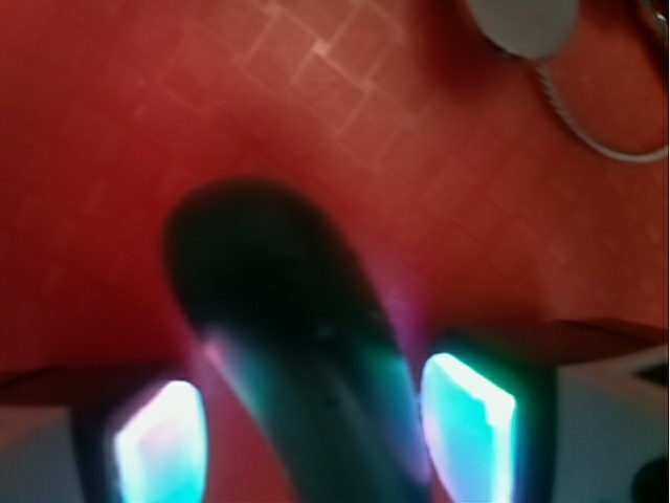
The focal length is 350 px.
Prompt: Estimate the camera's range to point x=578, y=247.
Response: 6.5 centimetres.

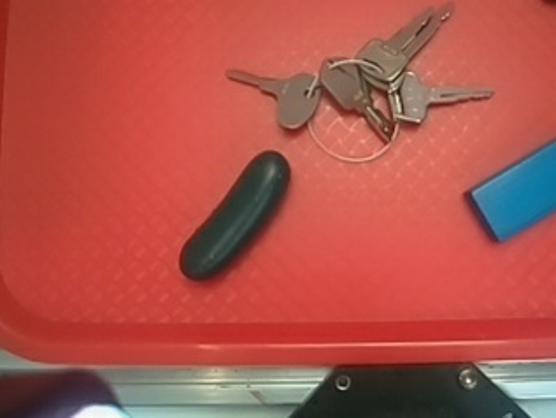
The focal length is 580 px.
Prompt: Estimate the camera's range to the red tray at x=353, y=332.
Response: 28.3 centimetres.

